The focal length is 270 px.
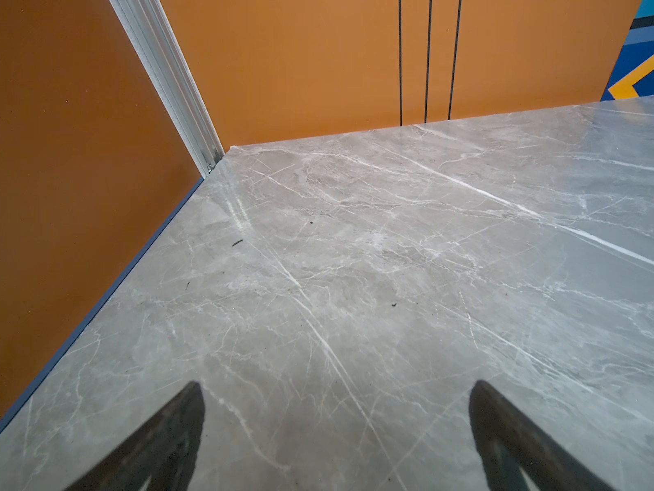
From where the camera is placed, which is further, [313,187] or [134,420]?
[313,187]

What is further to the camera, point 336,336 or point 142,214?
point 142,214

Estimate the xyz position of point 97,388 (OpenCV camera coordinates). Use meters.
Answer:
(-0.163, 0.096, 0.206)

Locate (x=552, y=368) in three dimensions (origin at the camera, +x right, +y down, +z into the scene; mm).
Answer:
(129, 65, 154)

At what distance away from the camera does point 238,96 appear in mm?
449

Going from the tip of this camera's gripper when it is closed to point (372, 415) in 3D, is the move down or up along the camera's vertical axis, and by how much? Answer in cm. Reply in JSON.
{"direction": "down", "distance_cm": 4.1}

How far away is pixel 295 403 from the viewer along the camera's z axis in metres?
0.171

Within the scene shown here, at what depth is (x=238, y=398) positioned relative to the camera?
0.592ft

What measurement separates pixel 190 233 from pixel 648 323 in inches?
15.25

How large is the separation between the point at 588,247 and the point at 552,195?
64mm

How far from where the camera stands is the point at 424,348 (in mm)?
176

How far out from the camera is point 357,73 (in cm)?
40.2

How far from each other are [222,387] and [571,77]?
21.14 inches

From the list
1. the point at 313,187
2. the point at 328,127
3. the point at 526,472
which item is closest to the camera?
the point at 526,472

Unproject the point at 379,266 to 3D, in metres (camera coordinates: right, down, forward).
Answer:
(0.045, 0.016, 0.231)

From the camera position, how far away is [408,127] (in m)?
0.402

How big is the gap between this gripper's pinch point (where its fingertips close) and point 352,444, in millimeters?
76

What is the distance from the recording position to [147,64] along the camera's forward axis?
1.305 feet

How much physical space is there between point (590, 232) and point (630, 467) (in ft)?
0.511

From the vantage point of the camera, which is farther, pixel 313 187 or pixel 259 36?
pixel 259 36

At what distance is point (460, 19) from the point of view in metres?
0.342

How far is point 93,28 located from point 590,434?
0.556m

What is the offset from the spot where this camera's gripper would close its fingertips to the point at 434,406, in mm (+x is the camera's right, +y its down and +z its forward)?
(58, 35, 58)

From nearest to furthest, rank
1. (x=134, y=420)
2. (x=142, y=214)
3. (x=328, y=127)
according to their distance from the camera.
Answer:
(x=134, y=420)
(x=142, y=214)
(x=328, y=127)

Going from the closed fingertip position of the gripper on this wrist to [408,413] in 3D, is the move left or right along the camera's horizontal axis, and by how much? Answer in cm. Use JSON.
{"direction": "right", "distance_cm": 4.3}

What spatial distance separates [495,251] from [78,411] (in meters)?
0.323

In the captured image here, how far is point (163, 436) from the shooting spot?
0.076 meters
